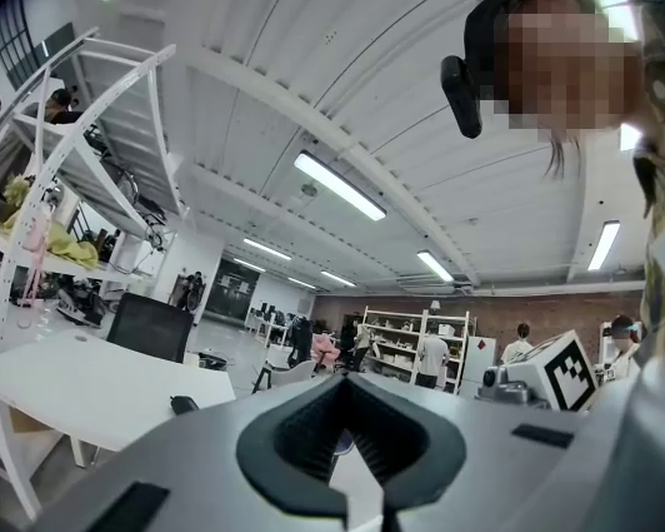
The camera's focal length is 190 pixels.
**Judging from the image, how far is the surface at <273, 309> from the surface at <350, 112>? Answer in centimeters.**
519.2 centimeters

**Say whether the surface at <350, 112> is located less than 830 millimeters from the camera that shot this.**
no

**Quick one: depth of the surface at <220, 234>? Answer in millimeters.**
5173 millimeters

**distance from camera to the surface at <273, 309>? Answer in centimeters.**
544.5 centimeters

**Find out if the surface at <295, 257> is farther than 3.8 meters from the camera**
yes

